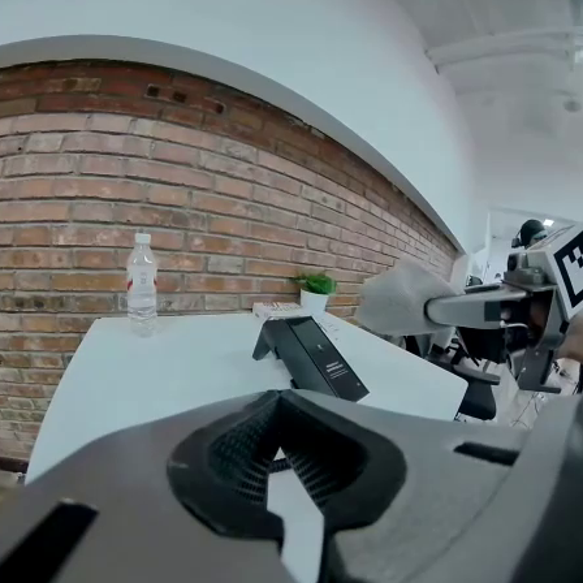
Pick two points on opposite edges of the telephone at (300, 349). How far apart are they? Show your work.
Actual span ≈ 21.4 cm
Opposite edges: (264, 324), (366, 395)
Span in pixels = sqrt((366 - 264)^2 + (395 - 324)^2) = 124 px
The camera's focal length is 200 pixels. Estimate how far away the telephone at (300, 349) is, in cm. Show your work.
Distance = focal length * actual span / span in pixels = 200 * 21.4 / 124 = 34.5 cm
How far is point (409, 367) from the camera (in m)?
0.44
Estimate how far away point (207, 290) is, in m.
0.58
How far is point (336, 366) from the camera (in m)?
0.32
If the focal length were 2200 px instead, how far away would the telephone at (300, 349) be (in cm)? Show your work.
Distance = focal length * actual span / span in pixels = 2200 * 21.4 / 124 = 379.7 cm
